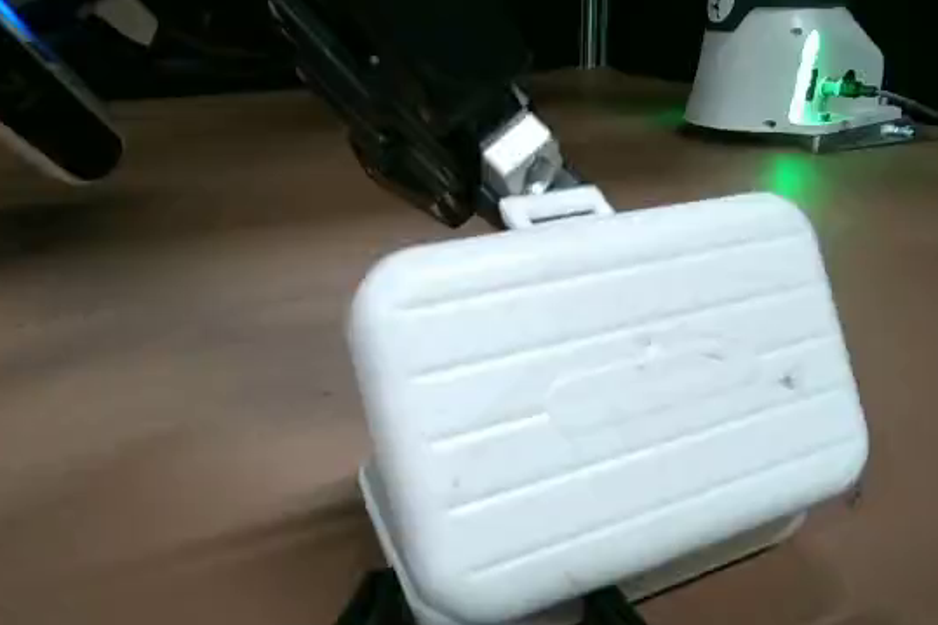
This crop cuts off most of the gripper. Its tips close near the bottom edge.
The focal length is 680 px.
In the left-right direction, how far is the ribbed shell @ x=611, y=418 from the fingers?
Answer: 0.9 inches to the right.
